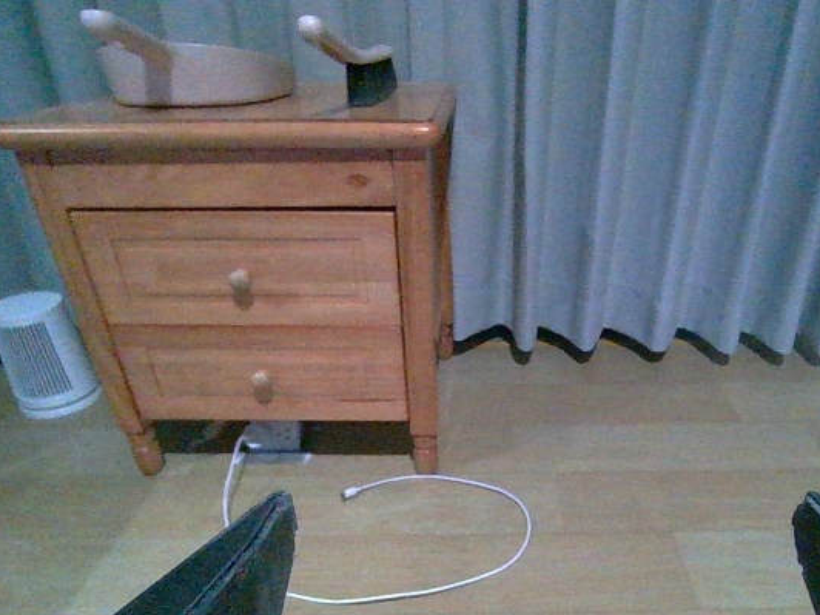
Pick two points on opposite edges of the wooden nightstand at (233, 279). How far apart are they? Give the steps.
Actual span ≈ 58.7 cm
Opposite edges: (66, 280), (451, 278)
Apparent span = √((451 - 66)² + (280 - 278)²) = 385 px
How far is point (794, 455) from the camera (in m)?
0.974
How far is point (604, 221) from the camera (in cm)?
103.2
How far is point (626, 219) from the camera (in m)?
1.054
